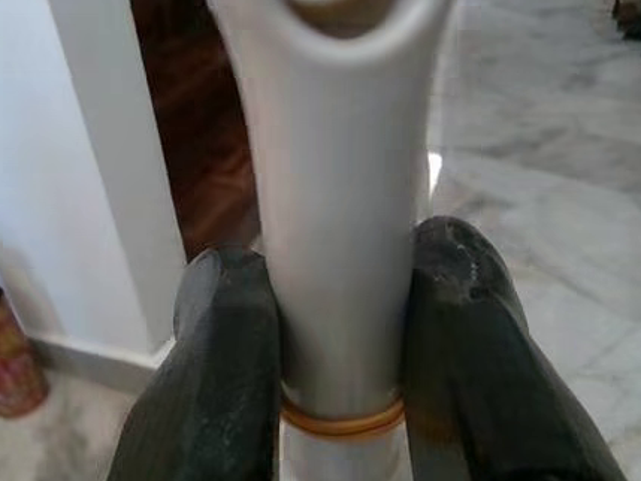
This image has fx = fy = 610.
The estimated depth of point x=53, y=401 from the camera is 102.7 cm.
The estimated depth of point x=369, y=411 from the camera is 9.3 cm.
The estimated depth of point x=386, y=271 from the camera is 8.0 cm.
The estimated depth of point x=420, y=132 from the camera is 7.2 cm.
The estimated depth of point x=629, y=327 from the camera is 109.2 cm.
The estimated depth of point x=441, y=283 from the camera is 8.3 cm.
